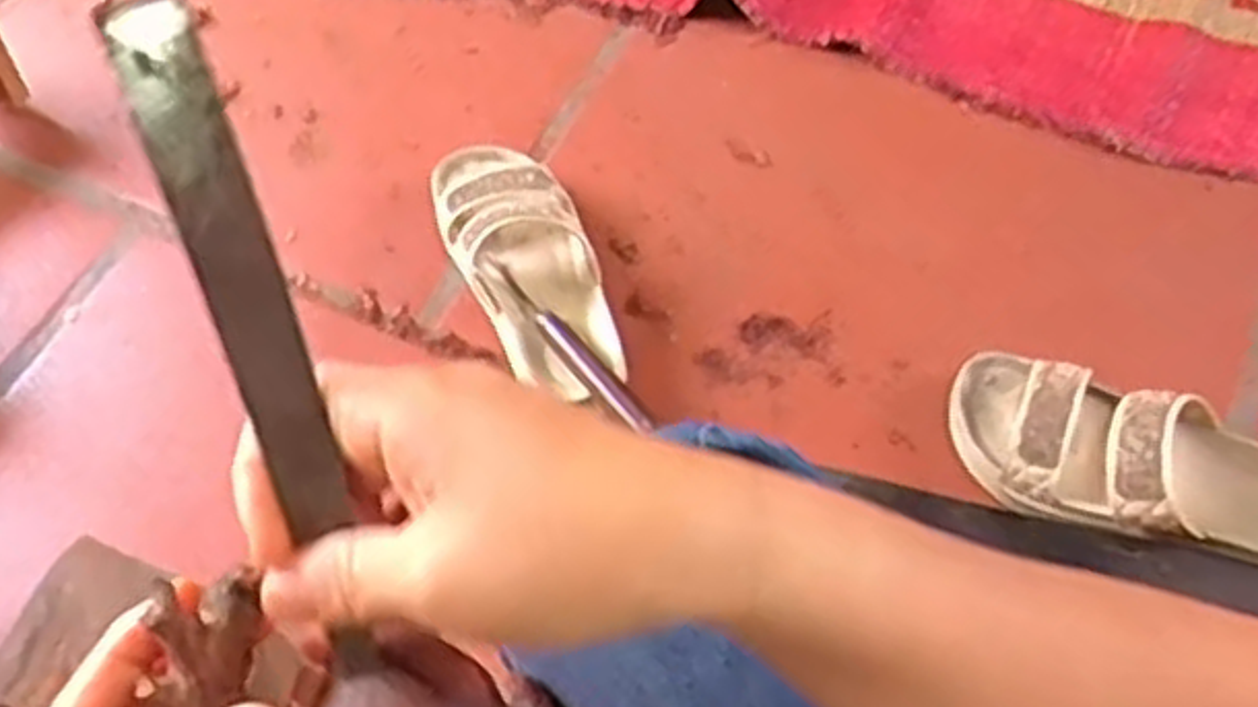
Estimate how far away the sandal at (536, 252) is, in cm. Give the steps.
Opposite edges: (459, 149), (589, 400)
True span ≈ 19.6 cm
Span in pixels = √((589 − 459)² + (400 − 149)²) = 283 px
Focal length ≈ 1270 px
Depth = focal length × true span / span in pixels = 1270 × 19.6 / 283 = 88.0 cm
